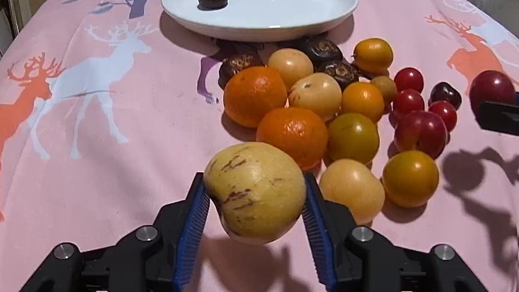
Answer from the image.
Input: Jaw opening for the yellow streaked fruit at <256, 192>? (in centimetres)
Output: approx. 3 cm
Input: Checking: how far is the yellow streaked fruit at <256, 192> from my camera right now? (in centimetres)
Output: approx. 9 cm
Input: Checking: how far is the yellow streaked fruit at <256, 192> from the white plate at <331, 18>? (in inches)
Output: approx. 9 in
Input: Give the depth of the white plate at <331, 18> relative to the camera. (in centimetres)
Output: approx. 27 cm
